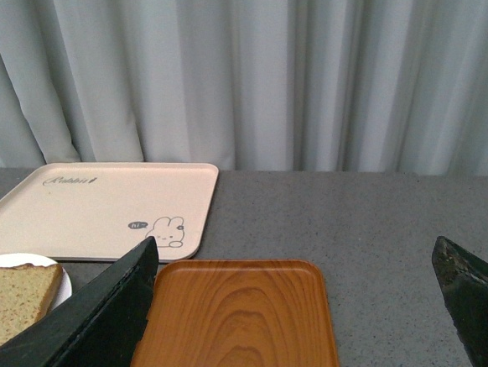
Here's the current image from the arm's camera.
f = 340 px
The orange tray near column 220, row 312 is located thirty-four centimetres from the end effector's fingertips.
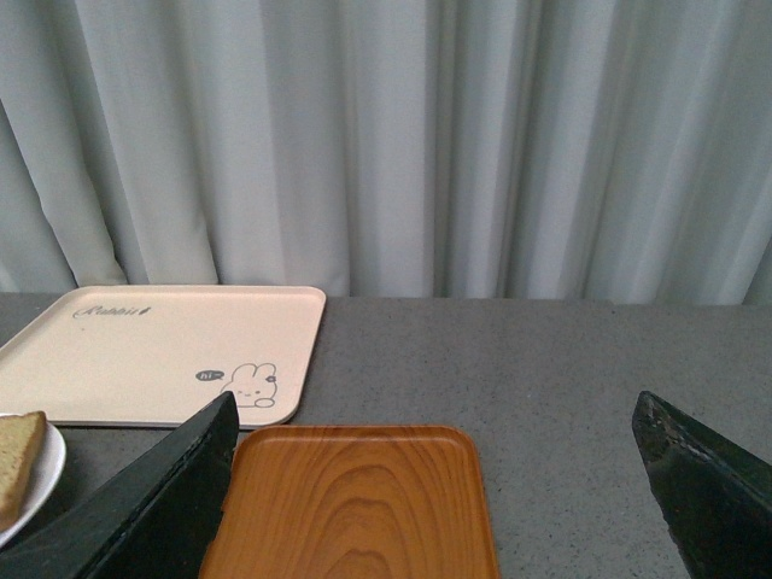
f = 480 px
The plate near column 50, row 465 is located forty-two centimetres from the end effector's fingertips.
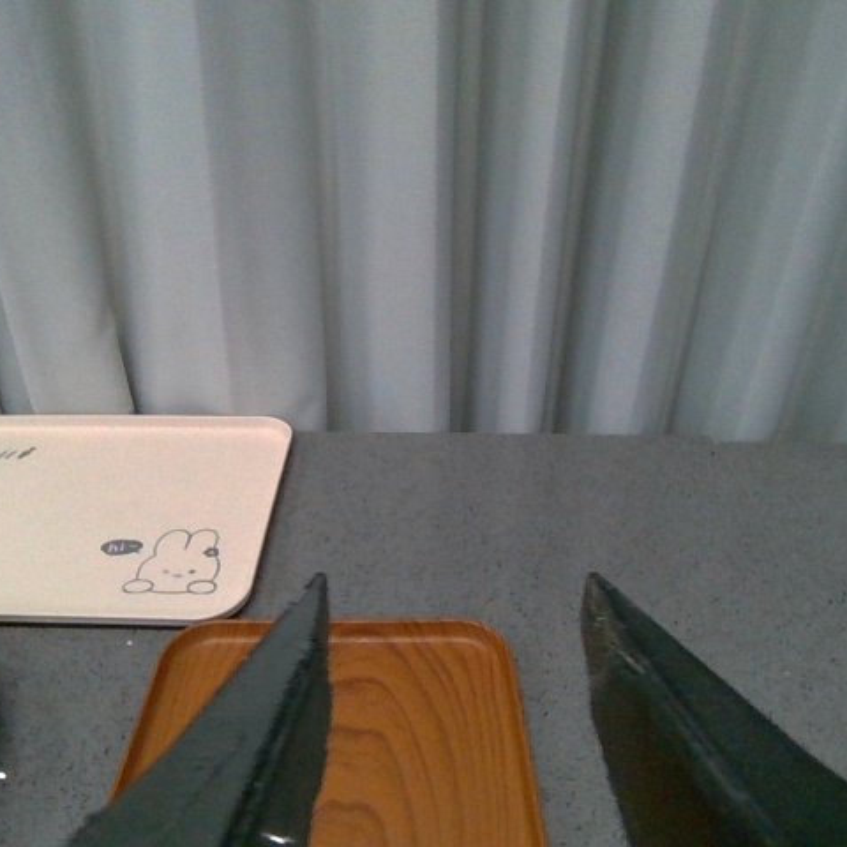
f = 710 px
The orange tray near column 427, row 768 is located thirty-two centimetres from the end effector's fingertips.
